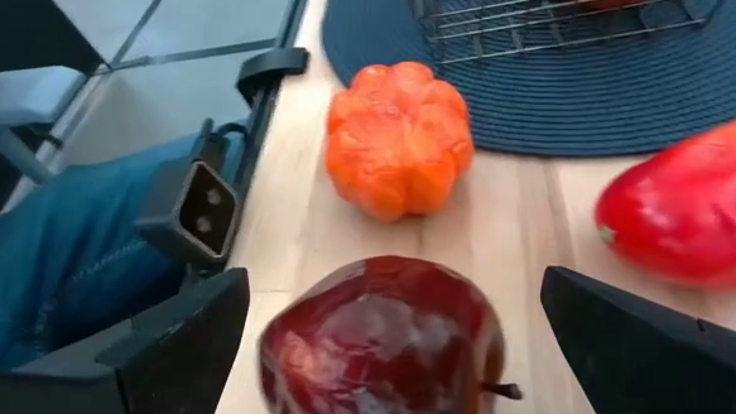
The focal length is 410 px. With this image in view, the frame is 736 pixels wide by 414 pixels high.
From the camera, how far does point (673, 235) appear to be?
0.488ft

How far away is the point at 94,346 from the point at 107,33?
2821 mm

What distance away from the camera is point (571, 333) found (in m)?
0.095

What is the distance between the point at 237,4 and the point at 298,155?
221.0 centimetres

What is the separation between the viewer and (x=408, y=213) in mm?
225

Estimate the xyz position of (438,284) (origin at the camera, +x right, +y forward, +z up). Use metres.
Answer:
(0.023, 0.134, -0.025)

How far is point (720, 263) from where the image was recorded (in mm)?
146

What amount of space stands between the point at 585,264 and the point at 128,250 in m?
0.508

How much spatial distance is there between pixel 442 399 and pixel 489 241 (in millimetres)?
108

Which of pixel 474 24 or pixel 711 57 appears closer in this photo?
pixel 711 57

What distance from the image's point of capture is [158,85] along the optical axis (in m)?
1.881

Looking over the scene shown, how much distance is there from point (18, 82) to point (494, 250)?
727 millimetres

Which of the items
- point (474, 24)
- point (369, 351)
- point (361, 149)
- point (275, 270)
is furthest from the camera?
point (474, 24)

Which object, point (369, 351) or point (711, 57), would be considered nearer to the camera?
point (369, 351)

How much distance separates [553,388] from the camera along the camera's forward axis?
0.165 meters

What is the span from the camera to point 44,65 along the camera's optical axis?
5.687 ft

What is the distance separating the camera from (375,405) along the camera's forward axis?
113 mm

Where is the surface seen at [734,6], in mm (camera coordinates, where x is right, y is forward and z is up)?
(220, 253, 120)

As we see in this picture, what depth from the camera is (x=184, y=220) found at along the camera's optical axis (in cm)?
20.1

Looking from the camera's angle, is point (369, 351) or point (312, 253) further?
point (312, 253)

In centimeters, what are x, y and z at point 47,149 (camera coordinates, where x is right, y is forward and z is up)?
(-144.8, 178.0, 26.0)

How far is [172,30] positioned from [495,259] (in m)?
2.414

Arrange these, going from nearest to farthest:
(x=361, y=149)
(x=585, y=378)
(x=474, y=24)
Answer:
1. (x=585, y=378)
2. (x=361, y=149)
3. (x=474, y=24)
